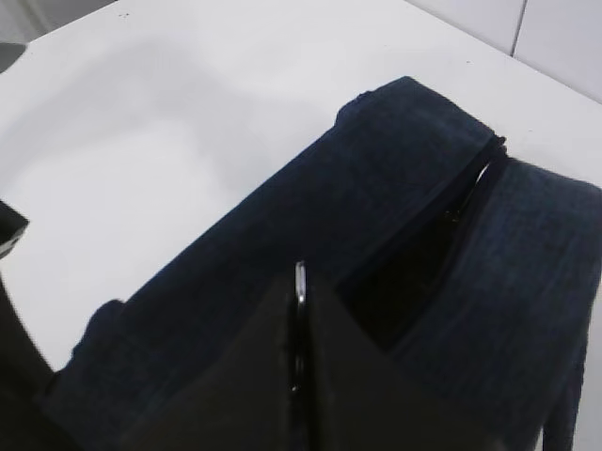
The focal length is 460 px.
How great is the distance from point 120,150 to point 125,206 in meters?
0.083

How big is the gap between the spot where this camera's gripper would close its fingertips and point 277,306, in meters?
0.025

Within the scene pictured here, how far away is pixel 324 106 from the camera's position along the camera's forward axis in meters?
0.506

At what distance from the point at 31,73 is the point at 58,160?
0.670ft

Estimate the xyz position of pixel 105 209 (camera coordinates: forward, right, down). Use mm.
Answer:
(454, -193, 1)

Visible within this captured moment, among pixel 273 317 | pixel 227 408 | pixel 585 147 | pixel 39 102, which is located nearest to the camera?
pixel 227 408

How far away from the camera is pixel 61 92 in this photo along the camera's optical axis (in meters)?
0.591

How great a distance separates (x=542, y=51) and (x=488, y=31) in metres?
0.069

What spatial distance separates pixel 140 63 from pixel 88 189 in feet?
0.708

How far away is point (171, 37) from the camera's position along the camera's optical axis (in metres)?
0.639

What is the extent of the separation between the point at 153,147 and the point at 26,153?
0.152 metres

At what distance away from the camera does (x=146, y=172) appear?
47.8cm

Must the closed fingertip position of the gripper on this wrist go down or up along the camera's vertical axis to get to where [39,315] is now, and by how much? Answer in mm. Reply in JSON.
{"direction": "down", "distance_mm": 63}

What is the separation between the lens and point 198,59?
0.595 meters

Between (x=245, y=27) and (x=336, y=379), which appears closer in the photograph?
(x=336, y=379)

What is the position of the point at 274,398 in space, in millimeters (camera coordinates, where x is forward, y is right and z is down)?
(67, -4, 28)

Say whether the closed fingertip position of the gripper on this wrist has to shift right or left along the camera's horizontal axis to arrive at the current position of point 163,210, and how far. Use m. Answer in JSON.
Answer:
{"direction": "left", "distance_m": 0.133}

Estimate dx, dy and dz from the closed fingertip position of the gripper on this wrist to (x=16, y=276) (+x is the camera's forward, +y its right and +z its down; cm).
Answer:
(29.0, -25.2, 3.5)

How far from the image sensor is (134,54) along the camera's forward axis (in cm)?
62.4

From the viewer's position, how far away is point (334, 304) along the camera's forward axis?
98 mm

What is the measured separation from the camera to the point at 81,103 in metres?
0.568

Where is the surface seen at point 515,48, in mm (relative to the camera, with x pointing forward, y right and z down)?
(492, 225, -170)

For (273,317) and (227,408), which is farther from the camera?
(273,317)

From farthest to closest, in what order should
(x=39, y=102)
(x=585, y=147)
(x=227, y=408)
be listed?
1. (x=39, y=102)
2. (x=585, y=147)
3. (x=227, y=408)

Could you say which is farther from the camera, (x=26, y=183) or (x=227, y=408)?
(x=26, y=183)

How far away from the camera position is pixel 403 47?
1.799ft

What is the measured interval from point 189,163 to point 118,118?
0.423 feet
